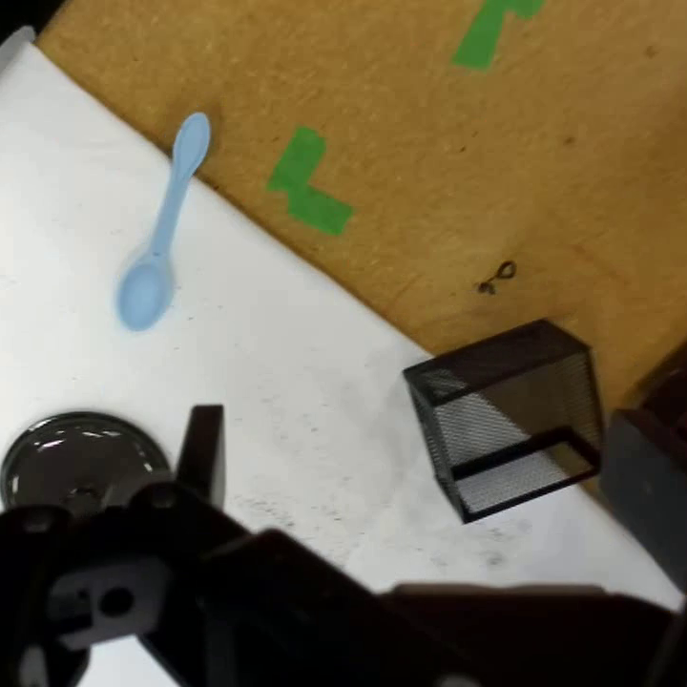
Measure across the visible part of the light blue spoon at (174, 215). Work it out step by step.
Real span ~ 14.3 cm
Edges: (131, 329), (209, 124)
Apparent span = sqrt((209 - 131)**2 + (329 - 124)**2) = 219 px
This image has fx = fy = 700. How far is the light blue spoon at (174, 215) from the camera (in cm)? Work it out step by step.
Distance from the camera = focal length * real span / apparent span = 700 * 14.3 / 219 = 45.7 cm
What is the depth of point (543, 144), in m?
0.46
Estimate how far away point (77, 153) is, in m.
0.42
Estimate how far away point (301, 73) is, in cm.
42.7
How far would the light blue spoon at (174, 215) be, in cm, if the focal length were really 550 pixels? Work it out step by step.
Distance from the camera = focal length * real span / apparent span = 550 * 14.3 / 219 = 35.9 cm
